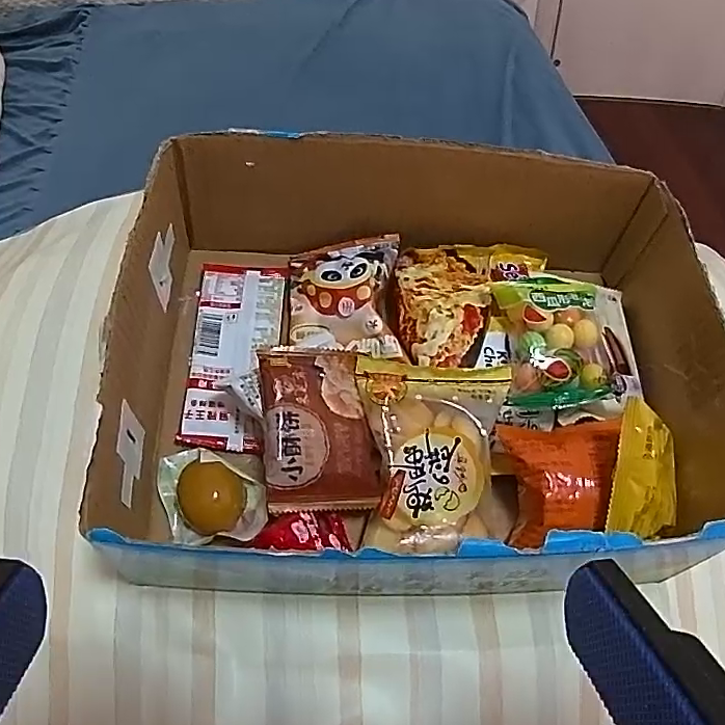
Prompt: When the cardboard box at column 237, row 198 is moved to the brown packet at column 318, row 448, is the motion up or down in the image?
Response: Down

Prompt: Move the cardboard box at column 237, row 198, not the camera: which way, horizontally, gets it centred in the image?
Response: Right

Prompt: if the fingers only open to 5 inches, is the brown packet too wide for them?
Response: Nope

